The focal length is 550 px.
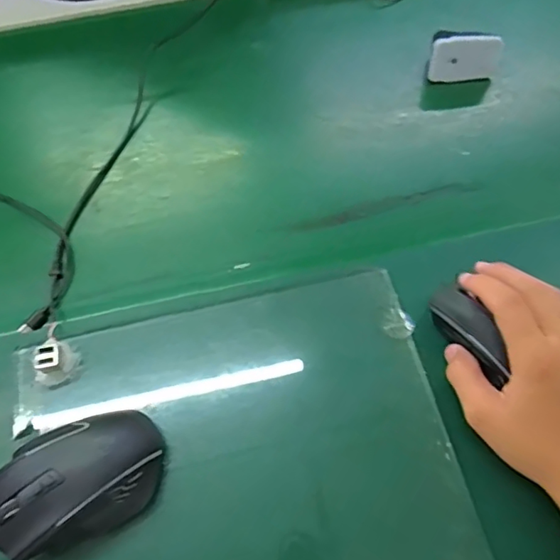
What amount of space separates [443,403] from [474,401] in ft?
0.088

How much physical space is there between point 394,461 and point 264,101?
39.5cm

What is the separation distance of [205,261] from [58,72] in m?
0.297

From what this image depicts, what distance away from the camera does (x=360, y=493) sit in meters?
0.387

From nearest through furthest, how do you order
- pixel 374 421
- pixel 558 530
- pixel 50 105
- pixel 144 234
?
pixel 558 530, pixel 374 421, pixel 144 234, pixel 50 105

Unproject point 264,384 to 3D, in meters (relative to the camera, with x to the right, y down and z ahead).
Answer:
(-0.012, 0.081, 0.421)

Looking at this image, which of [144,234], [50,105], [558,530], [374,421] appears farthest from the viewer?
[50,105]

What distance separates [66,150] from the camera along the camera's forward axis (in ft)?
1.793

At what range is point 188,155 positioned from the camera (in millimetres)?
549

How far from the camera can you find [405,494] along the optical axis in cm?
38.1

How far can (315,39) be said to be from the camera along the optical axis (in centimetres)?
61.7

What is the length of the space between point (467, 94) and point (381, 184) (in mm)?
133

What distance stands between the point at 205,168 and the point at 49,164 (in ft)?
0.503

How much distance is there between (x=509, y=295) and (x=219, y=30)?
0.425 metres

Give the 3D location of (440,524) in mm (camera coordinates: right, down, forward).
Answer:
(107, 163, 367)

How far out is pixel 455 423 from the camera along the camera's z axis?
38.6cm

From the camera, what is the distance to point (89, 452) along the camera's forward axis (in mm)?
350

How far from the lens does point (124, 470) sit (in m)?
0.353

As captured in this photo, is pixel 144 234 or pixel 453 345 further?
pixel 144 234

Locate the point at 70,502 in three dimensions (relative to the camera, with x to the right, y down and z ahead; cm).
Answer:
(-12.9, 13.7, 33.5)

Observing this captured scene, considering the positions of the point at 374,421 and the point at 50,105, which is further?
the point at 50,105

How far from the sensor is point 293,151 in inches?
23.10
